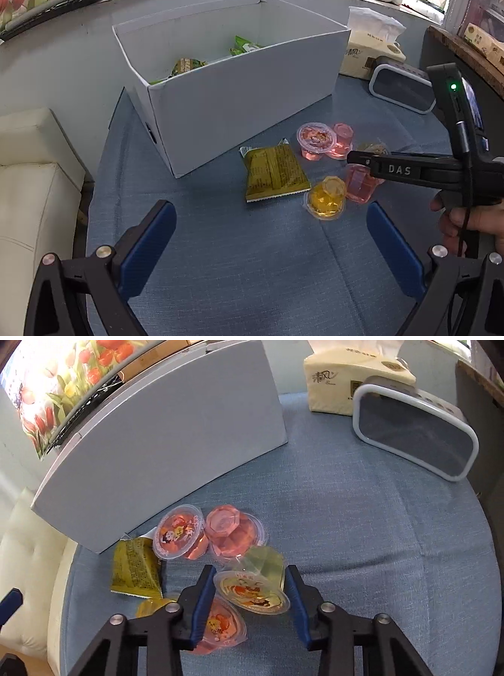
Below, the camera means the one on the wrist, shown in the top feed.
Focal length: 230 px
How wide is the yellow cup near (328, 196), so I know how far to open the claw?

Approx. 0.048 m

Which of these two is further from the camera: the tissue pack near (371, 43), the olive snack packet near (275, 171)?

The tissue pack

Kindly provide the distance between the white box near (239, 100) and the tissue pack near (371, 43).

Approx. 0.310 m

